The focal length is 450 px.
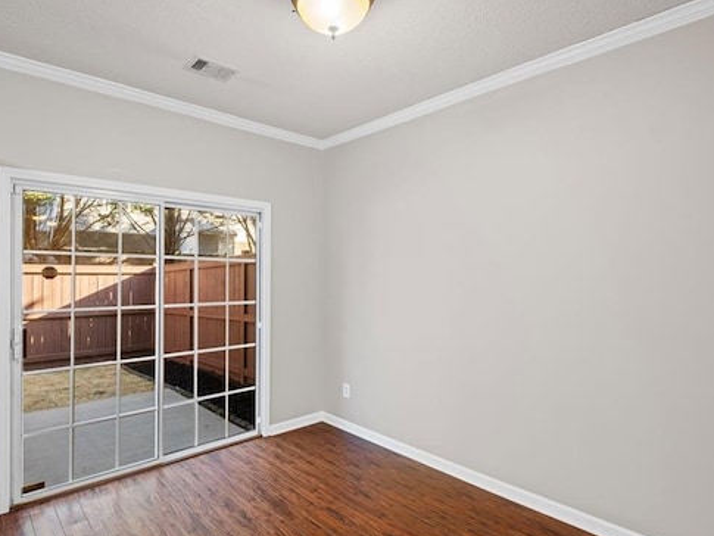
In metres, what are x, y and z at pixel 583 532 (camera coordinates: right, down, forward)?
(1.29, 1.51, 2.63)

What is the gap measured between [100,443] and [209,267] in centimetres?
152

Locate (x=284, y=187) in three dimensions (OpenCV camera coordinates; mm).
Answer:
(-680, -744, 4104)

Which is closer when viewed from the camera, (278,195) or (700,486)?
(700,486)

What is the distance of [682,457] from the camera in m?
2.36

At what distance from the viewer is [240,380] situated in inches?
151

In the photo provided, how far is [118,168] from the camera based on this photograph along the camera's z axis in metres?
3.05

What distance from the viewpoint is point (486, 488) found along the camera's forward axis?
310 cm

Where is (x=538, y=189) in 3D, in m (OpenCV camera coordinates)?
(1.13, -0.50, 2.92)

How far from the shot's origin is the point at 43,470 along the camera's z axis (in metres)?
2.77

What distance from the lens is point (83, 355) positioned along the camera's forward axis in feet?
9.57

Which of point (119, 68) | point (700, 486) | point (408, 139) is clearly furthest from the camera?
point (408, 139)

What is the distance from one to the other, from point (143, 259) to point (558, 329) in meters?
2.88

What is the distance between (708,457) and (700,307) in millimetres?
731

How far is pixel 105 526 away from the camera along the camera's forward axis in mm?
2438

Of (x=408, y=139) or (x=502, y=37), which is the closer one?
(x=502, y=37)

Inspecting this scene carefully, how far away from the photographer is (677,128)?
2418mm

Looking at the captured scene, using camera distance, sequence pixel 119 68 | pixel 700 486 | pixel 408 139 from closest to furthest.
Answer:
pixel 700 486 → pixel 119 68 → pixel 408 139

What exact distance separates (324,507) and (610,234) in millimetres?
2344

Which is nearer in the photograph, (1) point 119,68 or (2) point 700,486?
(2) point 700,486

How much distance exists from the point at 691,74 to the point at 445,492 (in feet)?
9.12

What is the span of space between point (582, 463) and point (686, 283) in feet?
3.80

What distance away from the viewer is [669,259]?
243 cm
